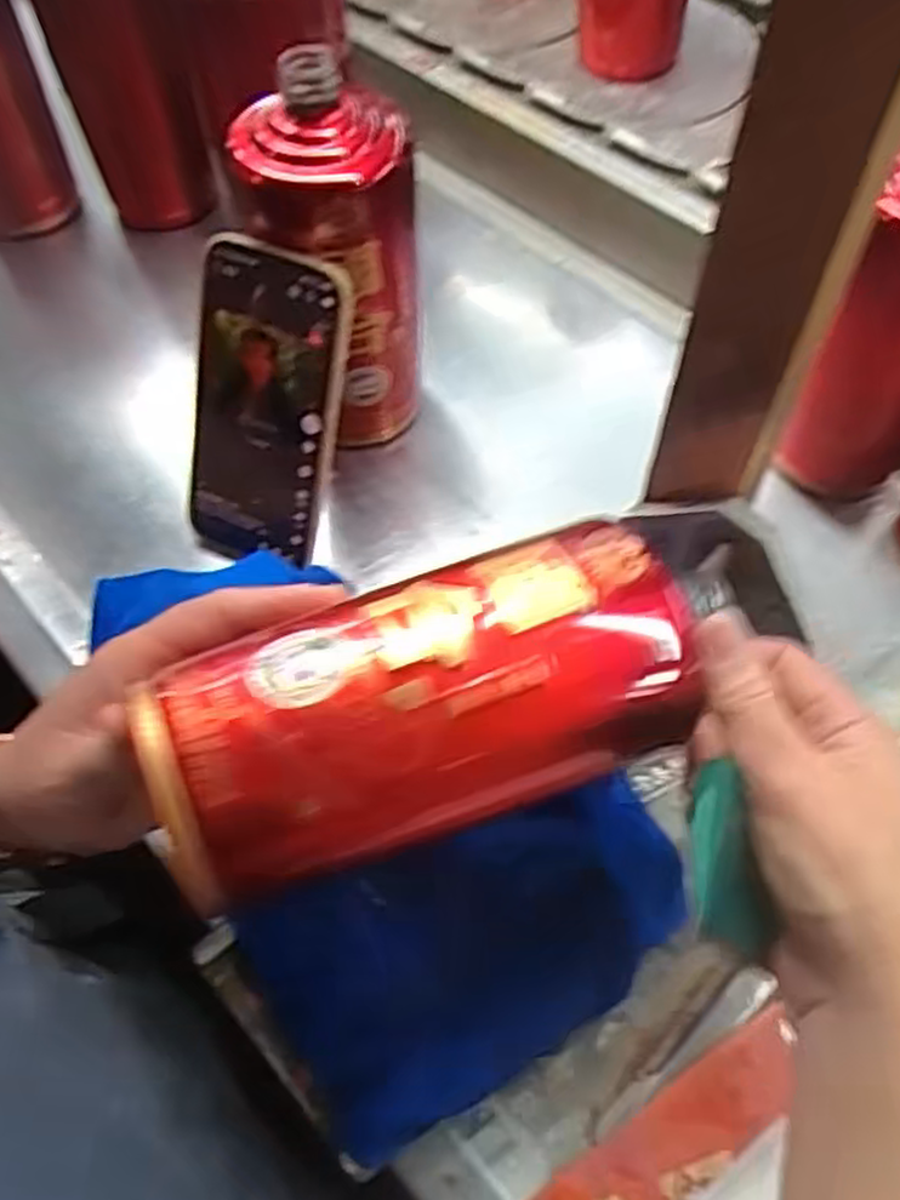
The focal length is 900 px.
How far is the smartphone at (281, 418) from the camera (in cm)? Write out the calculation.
Opposite edges: (257, 240), (236, 560)
Physical span across the line of sight: about 15.6 cm
Apparent span = sqrt((257 - 236)^2 + (560 - 240)^2) = 321 px
Depth = focal length * physical span / apparent span = 900 * 15.6 / 321 = 43.7 cm
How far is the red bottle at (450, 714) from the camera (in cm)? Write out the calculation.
Opposite edges: (151, 806), (695, 614)
Physical span across the line of sight: about 18.0 cm
Apparent span = sqrt((695 - 151)^2 + (806 - 614)^2) = 577 px
Depth = focal length * physical span / apparent span = 900 * 18.0 / 577 = 28.1 cm
